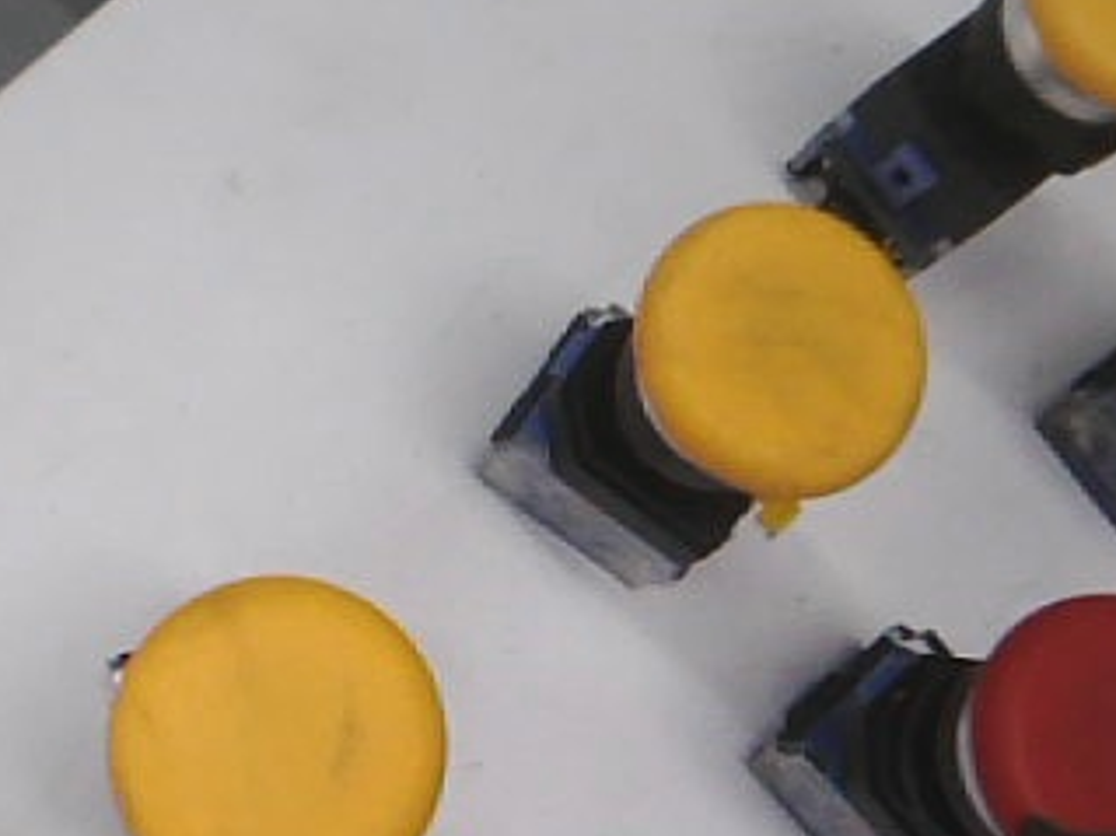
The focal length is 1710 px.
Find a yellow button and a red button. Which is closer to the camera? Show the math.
Yellow button: pixel (274, 729), depth: about 18.8 cm
Red button: pixel (1114, 722), depth: about 20.8 cm
Compare the depths: 18.8 < 20.8
Answer: yellow button
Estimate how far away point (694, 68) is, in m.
0.30
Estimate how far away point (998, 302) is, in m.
0.30
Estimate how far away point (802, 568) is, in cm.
28.4
